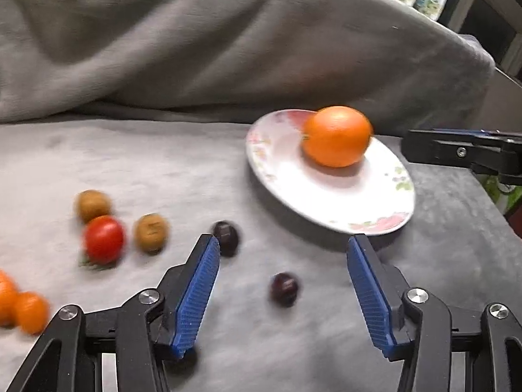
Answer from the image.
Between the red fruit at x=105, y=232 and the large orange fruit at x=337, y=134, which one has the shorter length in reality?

red fruit

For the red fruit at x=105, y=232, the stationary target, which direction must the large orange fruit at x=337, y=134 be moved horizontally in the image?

left

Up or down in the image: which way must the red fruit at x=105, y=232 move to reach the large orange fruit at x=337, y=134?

up

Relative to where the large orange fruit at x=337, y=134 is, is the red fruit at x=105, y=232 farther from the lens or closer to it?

closer

